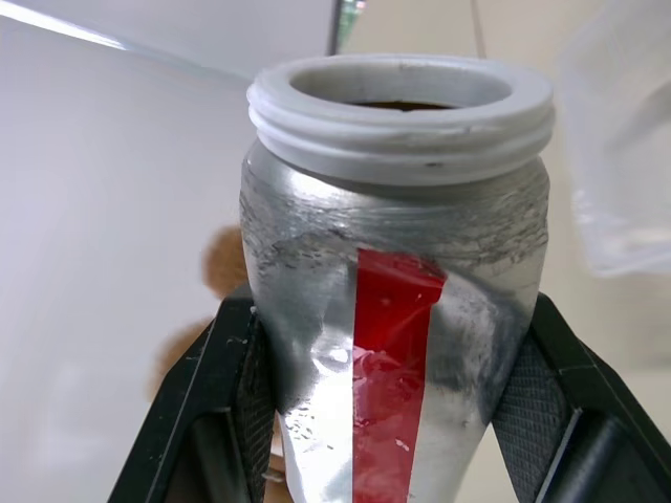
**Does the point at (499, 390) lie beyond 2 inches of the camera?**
yes

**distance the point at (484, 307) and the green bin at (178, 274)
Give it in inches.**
green bin not found

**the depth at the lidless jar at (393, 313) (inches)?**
around 2.3 inches

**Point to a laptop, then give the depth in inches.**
no laptop visible

